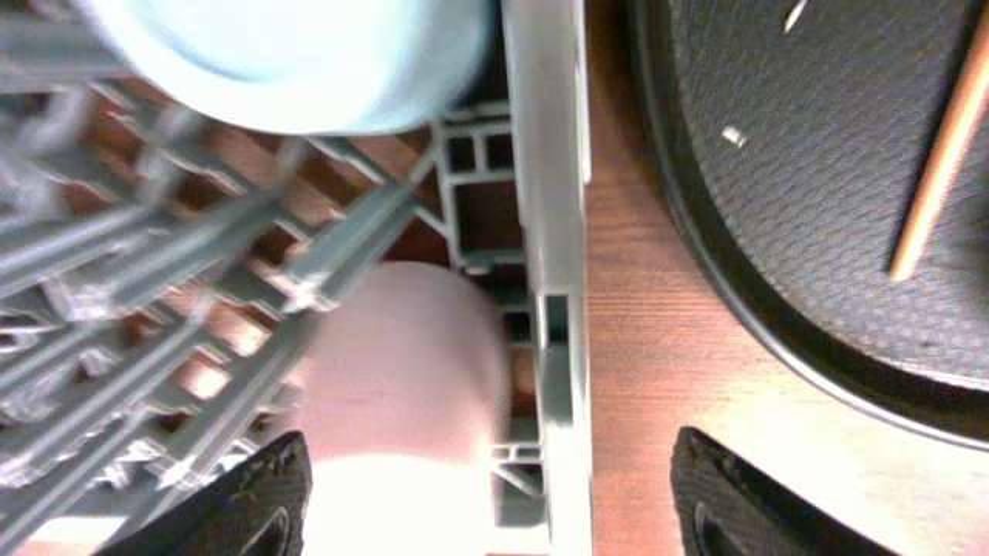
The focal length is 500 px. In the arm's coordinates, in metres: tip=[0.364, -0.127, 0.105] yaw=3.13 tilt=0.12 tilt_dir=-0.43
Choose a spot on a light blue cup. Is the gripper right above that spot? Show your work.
Light blue cup: pixel (295, 64)
Spot straight below the gripper: (525, 261)
Gap right in the picture ≈ -0.033 m
Gap up in the picture ≈ 0.069 m
Picture right, in the arm's axes = (cos(yaw), sin(yaw)) = (cos(3.13), sin(3.13)) = (-1.000, 0.012)
Picture up, in the arm's axes = (-sin(yaw), cos(yaw)) = (-0.012, -1.000)
Move = gap right × picture right + gap up × picture up = -0.033 × (-1.000, 0.012) + 0.069 × (-0.012, -1.000) = (0.032, -0.069) m
Goal = tip + move = (0.364, -0.127) + (0.032, -0.069) = (0.396, -0.196) m
Distance to move = √(0.032² + (-0.069)²) = 0.076 m
Lined up (within 0.02 m)? 0.076 ≥ 0.02, so no
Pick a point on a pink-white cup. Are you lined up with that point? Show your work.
Pink-white cup: pixel (404, 371)
Spot straight below the gripper: (525, 261)
Gap right in the picture ≈ -0.028 m
Gap up in the picture ≈ -0.007 m
Picture right, in the arm's axes = (cos(yaw), sin(yaw)) = (cos(3.13), sin(3.13)) = (-1.000, 0.012)
Picture up, in the arm's axes = (-sin(yaw), cos(yaw)) = (-0.012, -1.000)
Move = gap right × picture right + gap up × picture up = -0.028 × (-1.000, 0.012) + (-0.007) × (-0.012, -1.000) = (0.028, 0.007) m
Goal = tip + move = (0.364, -0.127) + (0.028, 0.007) = (0.392, -0.120) m
Distance to move = √(0.028² + 0.007²) = 0.029 m
Lined up (within 0.02 m)? 0.029 ≥ 0.02, so no
